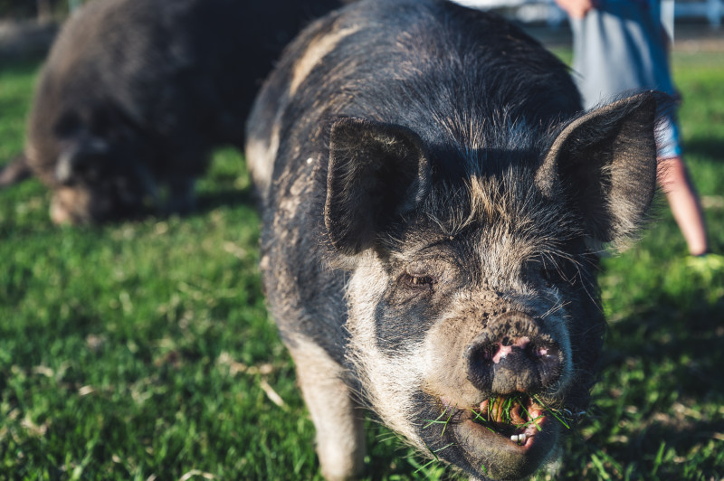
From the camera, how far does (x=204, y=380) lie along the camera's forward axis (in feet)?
12.8

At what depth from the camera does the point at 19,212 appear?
6930 mm

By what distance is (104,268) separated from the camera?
5.42 m

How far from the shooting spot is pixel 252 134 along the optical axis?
4496mm

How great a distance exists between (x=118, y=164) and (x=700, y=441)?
17.7ft

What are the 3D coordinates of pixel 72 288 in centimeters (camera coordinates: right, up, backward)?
(-191, -32, -500)

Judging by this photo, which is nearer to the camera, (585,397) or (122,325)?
(585,397)

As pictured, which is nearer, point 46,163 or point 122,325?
point 122,325

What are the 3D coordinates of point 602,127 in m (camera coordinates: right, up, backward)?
(0.74, 0.35, -2.31)

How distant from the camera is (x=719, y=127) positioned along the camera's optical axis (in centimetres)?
919

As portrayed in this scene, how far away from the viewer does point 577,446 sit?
3.31 m

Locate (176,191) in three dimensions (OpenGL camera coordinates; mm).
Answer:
(-1707, 455, -6961)

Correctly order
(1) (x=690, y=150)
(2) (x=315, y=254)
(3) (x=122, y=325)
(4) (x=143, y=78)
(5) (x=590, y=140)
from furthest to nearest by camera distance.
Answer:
1. (1) (x=690, y=150)
2. (4) (x=143, y=78)
3. (3) (x=122, y=325)
4. (2) (x=315, y=254)
5. (5) (x=590, y=140)

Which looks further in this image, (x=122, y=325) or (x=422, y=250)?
(x=122, y=325)

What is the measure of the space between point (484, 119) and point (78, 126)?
538cm

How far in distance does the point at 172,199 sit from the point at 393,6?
157 inches

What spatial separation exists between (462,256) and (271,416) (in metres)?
1.61

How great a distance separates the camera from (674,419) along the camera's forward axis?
3.57 metres

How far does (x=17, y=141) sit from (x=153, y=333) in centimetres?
629

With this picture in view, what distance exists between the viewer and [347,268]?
260cm

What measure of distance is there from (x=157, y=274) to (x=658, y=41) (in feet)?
12.0

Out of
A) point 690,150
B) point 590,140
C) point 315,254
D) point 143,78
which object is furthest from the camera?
point 690,150

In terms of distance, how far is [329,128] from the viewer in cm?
253
